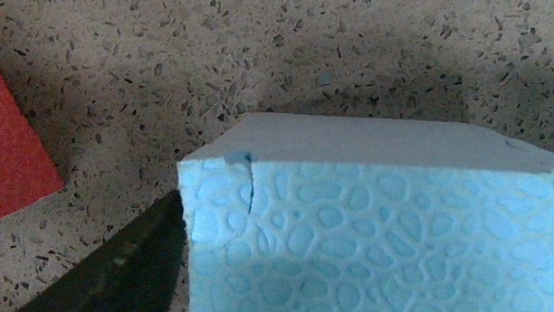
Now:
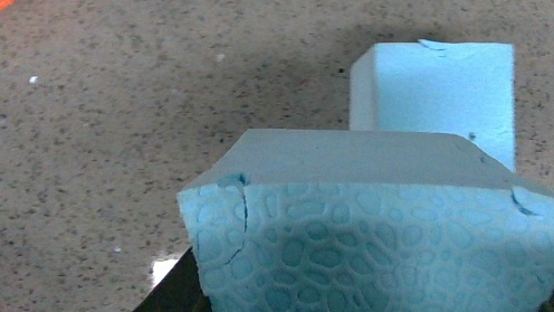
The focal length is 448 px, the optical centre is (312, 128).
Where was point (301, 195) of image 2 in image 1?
moved
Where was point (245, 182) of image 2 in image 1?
moved
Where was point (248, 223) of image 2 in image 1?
moved
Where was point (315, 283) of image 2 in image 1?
moved
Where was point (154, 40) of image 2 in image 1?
out of view
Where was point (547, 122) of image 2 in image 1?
out of view
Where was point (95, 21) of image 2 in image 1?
out of view
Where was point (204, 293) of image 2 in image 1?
on the gripper
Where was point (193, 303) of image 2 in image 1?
on the gripper
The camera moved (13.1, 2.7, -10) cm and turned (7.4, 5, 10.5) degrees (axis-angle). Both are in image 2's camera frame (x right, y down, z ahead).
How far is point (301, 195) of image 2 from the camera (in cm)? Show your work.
Same point in image 1: it moved, so can't triangulate
Estimated depth ≈ 6.8 cm
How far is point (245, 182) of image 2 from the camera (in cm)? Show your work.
Same point in image 1: it moved, so can't triangulate
Estimated depth ≈ 7.1 cm
